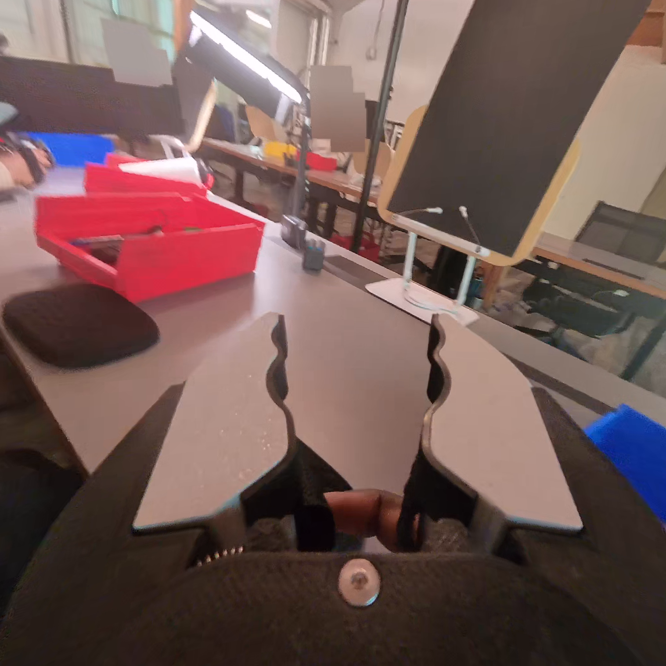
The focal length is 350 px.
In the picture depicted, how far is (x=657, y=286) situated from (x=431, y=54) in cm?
461.1

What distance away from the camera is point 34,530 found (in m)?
0.299

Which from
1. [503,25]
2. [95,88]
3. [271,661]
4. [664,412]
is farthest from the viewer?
[503,25]

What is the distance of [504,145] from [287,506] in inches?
28.27

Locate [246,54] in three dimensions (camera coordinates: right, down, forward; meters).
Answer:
(-0.202, -0.673, 0.892)

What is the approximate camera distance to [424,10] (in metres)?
4.451

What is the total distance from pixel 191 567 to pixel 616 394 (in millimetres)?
746

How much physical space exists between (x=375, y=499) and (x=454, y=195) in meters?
0.664

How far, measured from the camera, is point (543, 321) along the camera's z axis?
2.885 meters

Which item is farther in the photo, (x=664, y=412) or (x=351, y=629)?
(x=664, y=412)

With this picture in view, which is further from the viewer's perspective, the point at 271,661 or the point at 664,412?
the point at 664,412

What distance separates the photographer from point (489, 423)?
3.06 inches

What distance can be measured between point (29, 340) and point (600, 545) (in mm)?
526

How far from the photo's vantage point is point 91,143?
1337mm

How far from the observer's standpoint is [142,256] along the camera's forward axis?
0.526m

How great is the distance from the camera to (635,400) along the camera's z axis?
1.890 ft

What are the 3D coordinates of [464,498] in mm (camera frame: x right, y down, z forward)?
(25, 31, 64)

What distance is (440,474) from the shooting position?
0.068 meters

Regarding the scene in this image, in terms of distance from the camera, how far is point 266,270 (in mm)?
773

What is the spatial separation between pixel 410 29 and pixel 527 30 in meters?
5.339

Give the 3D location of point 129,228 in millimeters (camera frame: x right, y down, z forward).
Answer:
(-378, -194, 706)

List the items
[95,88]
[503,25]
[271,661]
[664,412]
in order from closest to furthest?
1. [271,661]
2. [95,88]
3. [664,412]
4. [503,25]

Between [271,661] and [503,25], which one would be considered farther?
[503,25]
